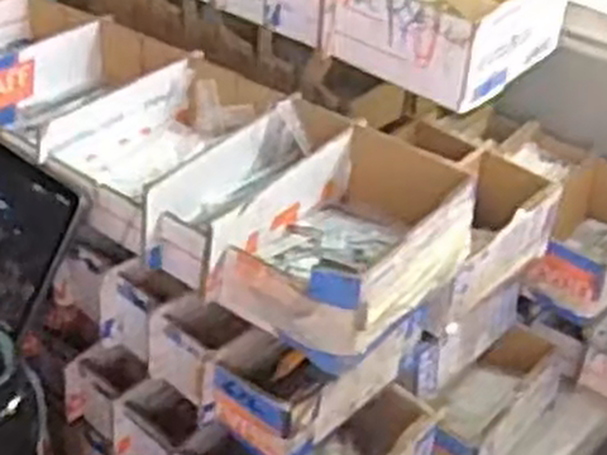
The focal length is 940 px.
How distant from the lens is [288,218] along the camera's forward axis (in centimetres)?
68.4

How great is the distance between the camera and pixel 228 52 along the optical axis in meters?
0.876

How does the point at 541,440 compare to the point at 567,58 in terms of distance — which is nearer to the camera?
the point at 541,440

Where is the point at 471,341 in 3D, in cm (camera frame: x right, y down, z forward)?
(14.7, 10.0, 83.6)

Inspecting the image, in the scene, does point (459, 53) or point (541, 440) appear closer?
point (459, 53)

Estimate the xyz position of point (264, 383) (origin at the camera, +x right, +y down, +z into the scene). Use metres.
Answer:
(-0.026, 0.105, 0.635)

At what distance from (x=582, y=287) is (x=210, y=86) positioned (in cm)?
38.6

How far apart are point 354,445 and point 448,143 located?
300 mm

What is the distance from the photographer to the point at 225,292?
2.105 feet

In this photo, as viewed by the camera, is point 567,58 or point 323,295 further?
point 567,58

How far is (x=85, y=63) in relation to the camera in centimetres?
85.1

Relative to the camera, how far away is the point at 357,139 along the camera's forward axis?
72.5 cm

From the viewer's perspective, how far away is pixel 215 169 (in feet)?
2.299

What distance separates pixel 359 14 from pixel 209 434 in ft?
1.113

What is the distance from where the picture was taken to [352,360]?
601 mm

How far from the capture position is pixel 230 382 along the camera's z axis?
2.045ft

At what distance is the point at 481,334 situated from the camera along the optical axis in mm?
840

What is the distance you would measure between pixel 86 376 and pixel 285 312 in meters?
0.220

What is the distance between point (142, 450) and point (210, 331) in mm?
138

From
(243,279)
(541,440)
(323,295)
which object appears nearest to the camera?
(323,295)

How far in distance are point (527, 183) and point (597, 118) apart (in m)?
0.217

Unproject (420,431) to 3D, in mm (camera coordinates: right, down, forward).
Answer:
(85, 148, 692)

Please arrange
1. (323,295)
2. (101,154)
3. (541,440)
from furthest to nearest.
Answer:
(541,440)
(101,154)
(323,295)
